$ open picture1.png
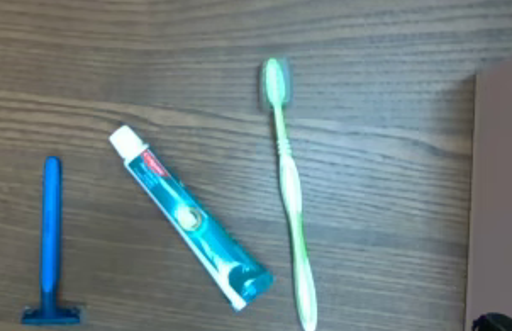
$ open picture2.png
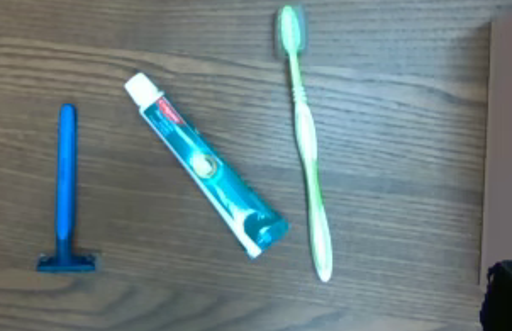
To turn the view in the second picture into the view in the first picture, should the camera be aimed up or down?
up
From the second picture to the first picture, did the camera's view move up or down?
up
